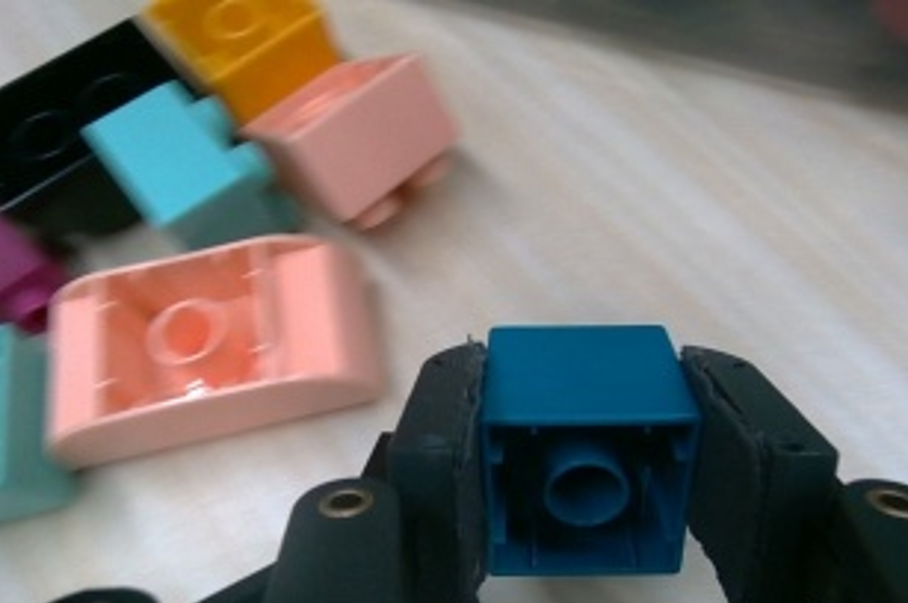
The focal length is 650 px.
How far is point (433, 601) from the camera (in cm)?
7.4
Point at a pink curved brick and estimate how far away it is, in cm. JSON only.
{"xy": [205, 347], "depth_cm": 12.7}
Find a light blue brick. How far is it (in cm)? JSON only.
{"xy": [178, 155], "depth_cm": 12.5}
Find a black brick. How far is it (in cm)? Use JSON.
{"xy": [34, 140], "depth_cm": 14.2}
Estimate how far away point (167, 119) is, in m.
0.13
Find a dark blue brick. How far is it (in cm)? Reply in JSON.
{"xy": [584, 444], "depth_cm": 8.8}
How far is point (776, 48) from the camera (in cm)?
16.1
